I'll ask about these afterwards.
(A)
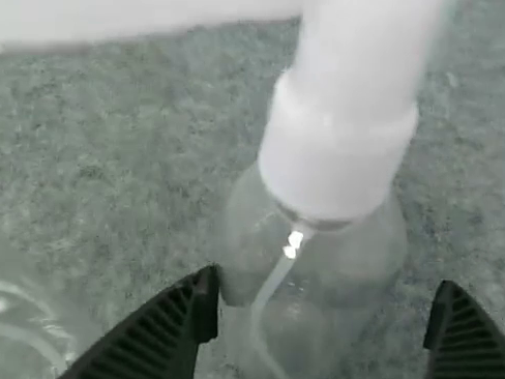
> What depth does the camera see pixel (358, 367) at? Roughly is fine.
Approx. 18 cm
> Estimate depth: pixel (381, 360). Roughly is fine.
Approx. 19 cm
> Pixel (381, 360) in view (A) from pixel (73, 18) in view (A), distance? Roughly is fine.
Approx. 24 cm
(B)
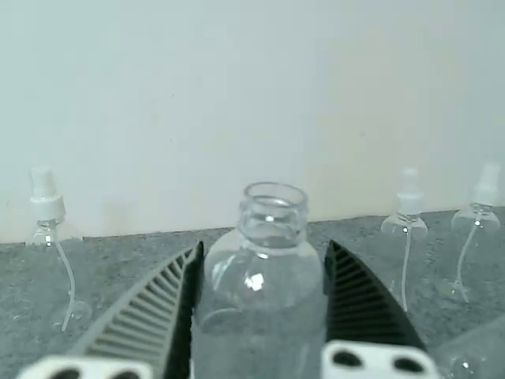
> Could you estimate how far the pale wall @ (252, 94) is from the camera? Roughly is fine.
Approx. 40 cm
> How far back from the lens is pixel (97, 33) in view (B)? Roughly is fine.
Approx. 34 cm
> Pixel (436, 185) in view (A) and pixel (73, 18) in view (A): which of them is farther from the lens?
Pixel (73, 18) in view (A)
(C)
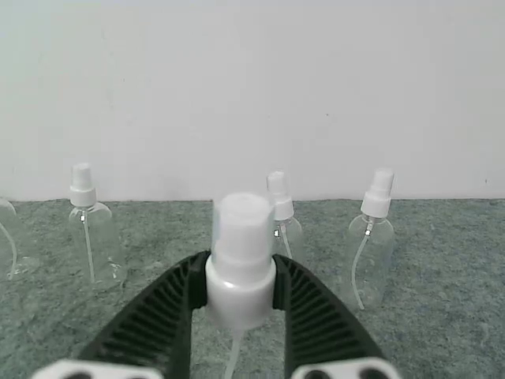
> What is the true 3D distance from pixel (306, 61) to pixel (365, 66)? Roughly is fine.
Approx. 7 cm
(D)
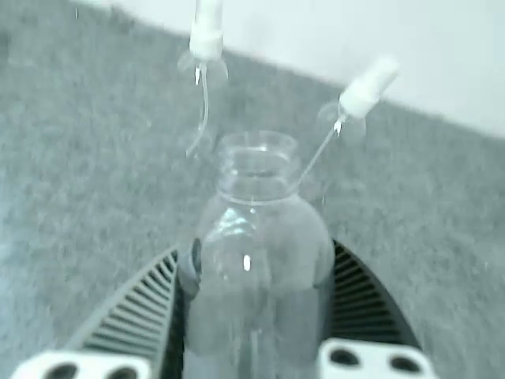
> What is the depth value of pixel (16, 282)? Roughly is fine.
Approx. 23 cm
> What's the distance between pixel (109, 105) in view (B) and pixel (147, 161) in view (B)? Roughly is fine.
Approx. 7 cm
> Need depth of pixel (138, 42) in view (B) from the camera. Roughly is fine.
Approx. 35 cm
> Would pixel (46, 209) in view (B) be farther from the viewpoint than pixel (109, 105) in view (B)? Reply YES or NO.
NO
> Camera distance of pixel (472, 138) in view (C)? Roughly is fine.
Approx. 42 cm
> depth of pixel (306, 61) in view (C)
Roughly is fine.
Approx. 40 cm
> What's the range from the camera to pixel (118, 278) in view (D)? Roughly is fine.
Approx. 24 cm
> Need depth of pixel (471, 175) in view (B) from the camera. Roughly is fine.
Approx. 50 cm
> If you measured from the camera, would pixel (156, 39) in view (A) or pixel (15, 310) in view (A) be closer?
Pixel (15, 310) in view (A)
